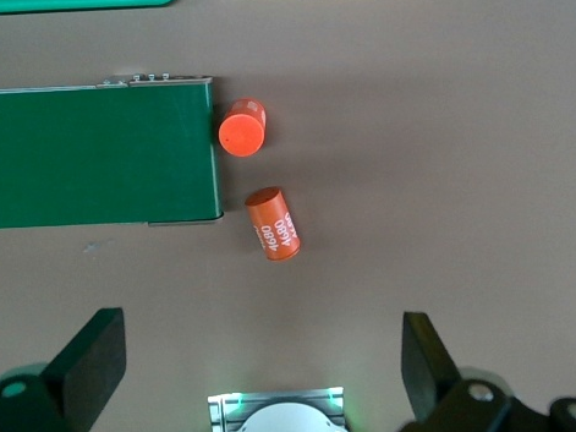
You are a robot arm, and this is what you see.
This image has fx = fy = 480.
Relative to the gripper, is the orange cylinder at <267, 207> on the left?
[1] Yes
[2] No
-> [1] Yes
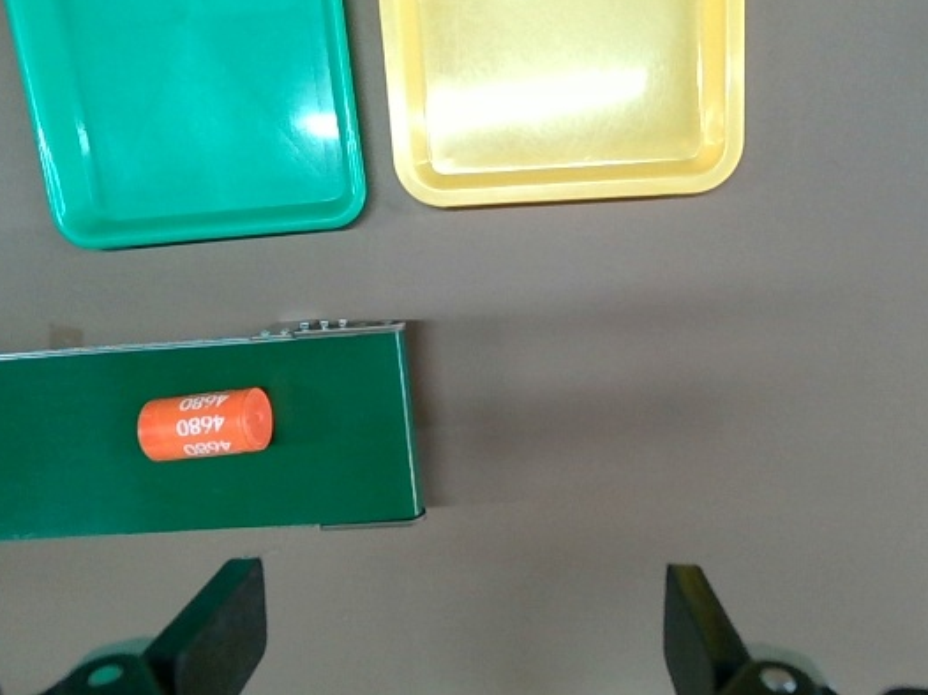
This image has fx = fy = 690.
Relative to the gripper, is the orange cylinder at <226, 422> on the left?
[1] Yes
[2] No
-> [1] Yes
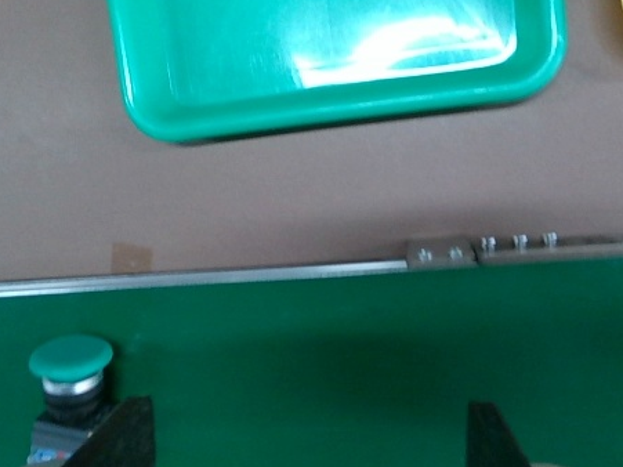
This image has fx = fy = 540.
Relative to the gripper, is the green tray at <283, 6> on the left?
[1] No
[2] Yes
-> [2] Yes
